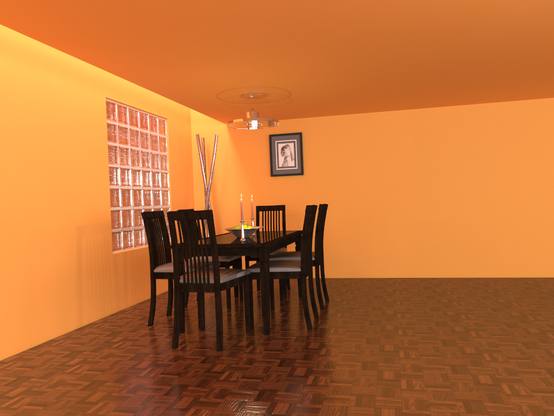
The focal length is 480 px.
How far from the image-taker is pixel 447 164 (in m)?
4.80

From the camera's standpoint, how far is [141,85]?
11.5 feet

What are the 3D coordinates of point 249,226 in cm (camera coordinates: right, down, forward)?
(-21, 14, 354)

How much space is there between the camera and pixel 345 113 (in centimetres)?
495

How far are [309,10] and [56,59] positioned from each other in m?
1.94

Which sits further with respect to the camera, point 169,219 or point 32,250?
point 32,250

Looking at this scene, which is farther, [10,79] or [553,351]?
[10,79]

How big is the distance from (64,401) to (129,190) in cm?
229

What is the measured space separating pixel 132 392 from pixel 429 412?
127 cm

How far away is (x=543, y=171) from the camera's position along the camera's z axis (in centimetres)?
460

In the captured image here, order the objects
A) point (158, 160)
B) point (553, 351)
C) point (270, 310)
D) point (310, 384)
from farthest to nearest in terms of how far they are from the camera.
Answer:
1. point (158, 160)
2. point (270, 310)
3. point (553, 351)
4. point (310, 384)

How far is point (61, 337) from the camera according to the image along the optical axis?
3.14 metres

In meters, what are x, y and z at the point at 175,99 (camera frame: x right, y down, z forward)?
(-0.85, -0.90, 4.00)

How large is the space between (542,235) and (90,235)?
13.4 ft

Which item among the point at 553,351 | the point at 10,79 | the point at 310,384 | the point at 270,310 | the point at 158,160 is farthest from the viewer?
the point at 158,160

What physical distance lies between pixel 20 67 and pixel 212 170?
2349 mm

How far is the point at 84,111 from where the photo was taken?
3.54m

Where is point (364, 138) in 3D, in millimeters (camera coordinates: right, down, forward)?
(914, -717, 4988)

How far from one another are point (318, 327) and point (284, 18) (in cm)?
190

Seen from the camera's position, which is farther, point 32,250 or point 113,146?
point 113,146

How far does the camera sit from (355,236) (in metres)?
5.03

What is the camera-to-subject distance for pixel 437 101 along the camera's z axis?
14.8 feet

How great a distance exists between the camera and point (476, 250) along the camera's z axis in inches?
187
